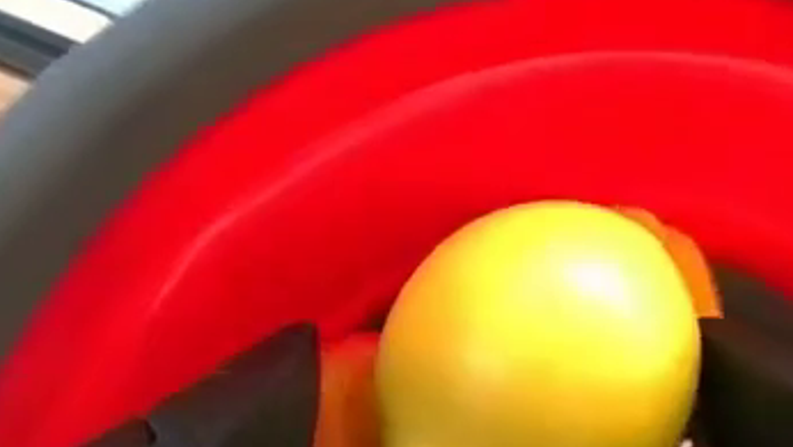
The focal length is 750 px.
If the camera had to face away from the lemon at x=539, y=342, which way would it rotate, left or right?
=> Left.
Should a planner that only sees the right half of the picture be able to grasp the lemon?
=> Yes.
